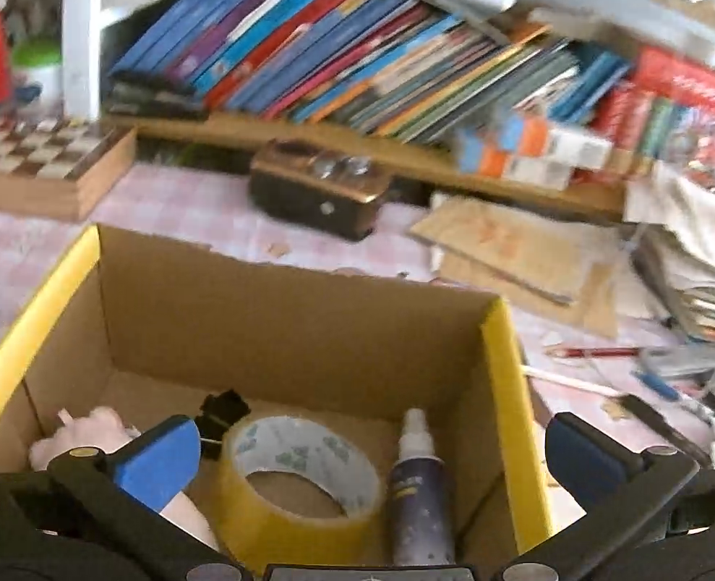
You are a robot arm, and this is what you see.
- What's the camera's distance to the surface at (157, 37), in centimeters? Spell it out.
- Fifty-eight centimetres.
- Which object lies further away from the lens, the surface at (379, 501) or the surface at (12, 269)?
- The surface at (12, 269).
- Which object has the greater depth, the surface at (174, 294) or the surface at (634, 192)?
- The surface at (634, 192).
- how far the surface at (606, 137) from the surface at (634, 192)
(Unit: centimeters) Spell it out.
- Eight centimetres.
